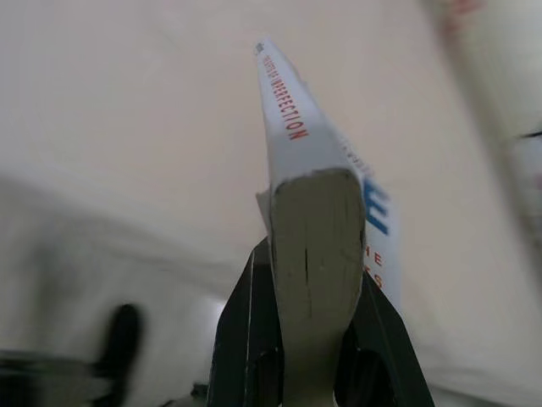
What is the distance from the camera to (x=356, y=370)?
0.065 metres

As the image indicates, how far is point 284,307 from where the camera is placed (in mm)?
62

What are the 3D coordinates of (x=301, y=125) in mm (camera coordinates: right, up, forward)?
(7, 16, 76)

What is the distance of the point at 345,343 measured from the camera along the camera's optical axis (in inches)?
2.66

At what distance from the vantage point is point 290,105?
0.089m

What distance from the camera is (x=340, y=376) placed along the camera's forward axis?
0.071 meters

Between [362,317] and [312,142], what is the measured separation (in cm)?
3.7

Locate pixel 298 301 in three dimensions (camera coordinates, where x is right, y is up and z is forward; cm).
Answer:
(0.5, -1.9, 6.2)

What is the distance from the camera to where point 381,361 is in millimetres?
62

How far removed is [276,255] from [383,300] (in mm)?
31

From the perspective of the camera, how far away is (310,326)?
0.065 m

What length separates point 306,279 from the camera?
0.197ft

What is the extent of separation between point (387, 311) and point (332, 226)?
0.089 ft
